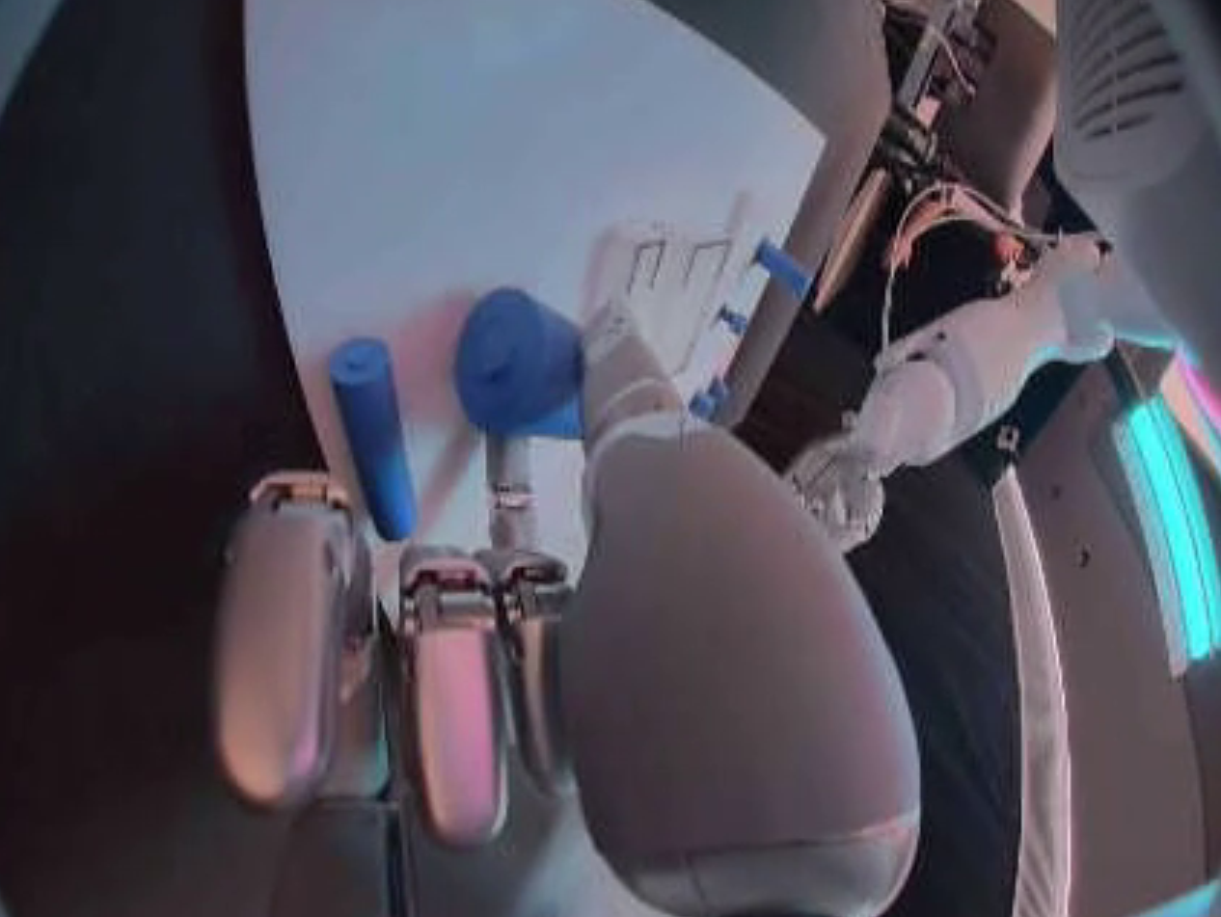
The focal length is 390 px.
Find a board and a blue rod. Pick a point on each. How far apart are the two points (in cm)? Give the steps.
Board: pixel (464, 105), depth ~ 6.7 cm
Blue rod: pixel (371, 429), depth ~ 8.0 cm
Offset across the image ~ 6.2 cm
Depth offset = 8.0 - 6.7 = 1.3 cm
Total distance = sqrt(offset across the image**2 + depth offset**2) = sqrt(6.2**2 + 1.3**2) = 6.3 cm
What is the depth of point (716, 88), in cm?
12.2
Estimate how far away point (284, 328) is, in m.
0.07
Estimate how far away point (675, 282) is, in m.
0.16
